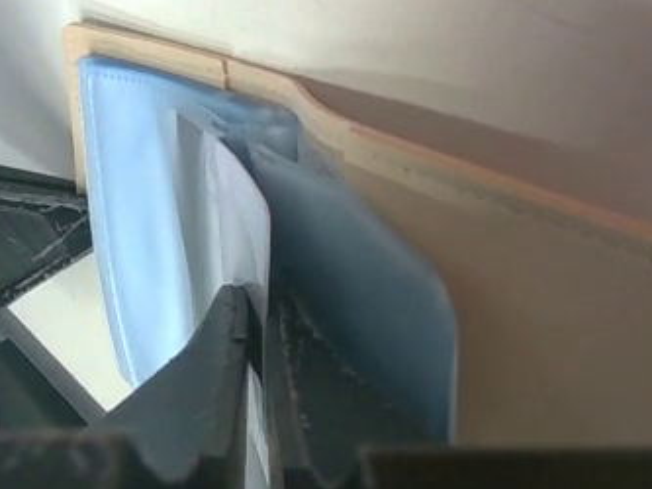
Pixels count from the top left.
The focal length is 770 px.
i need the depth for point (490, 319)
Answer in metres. It's roughly 0.132 metres from the lens.
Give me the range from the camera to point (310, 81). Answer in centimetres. It's about 14.0 centimetres away.
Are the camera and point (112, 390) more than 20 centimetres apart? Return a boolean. True
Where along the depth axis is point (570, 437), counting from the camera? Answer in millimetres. Looks like 129 millimetres.
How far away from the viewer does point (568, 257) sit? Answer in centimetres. Around 11.7 centimetres.
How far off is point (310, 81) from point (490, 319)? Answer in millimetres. roughly 53 millimetres
